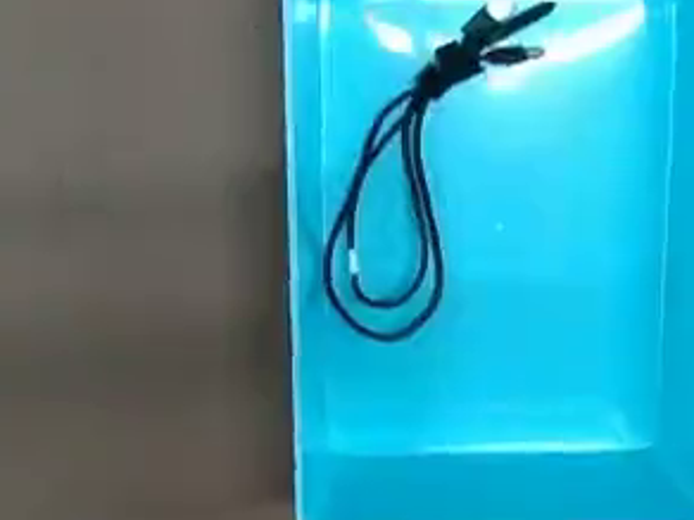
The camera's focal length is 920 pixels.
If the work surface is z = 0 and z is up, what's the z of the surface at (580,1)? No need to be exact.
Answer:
0 millimeters
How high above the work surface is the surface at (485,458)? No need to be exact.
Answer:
15 millimeters
